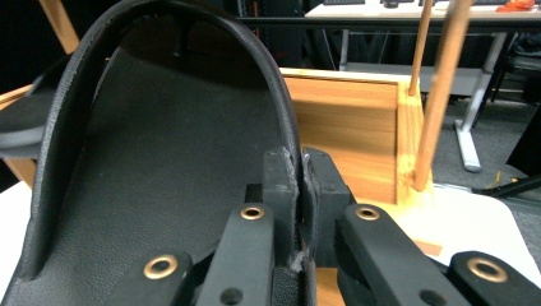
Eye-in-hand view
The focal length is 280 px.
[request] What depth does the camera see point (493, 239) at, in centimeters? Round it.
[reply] 34 centimeters.
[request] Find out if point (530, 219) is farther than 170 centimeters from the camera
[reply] No.
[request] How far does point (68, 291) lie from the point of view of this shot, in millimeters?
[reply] 111 millimeters.
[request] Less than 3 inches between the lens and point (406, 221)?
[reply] No.
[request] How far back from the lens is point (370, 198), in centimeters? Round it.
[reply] 16 centimeters.
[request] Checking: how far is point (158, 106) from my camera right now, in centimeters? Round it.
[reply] 18 centimeters.
